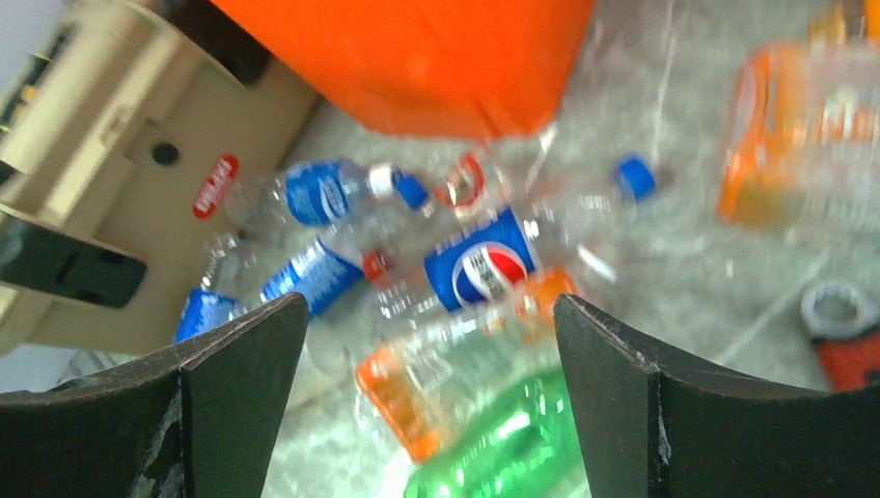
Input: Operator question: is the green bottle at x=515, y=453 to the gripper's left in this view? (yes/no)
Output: No
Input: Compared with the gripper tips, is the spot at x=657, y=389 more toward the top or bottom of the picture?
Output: Bottom
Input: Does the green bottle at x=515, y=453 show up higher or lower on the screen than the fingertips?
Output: Lower
